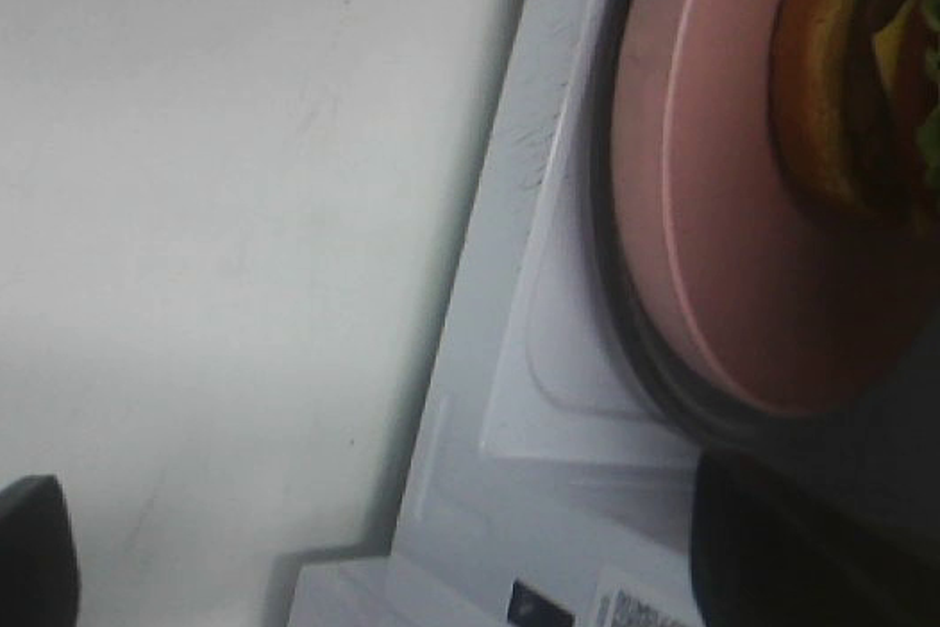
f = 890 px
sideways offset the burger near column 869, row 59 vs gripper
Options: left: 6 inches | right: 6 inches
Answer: right: 6 inches
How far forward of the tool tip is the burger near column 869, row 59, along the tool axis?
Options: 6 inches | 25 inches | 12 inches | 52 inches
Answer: 6 inches
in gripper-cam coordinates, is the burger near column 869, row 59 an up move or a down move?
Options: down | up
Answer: up
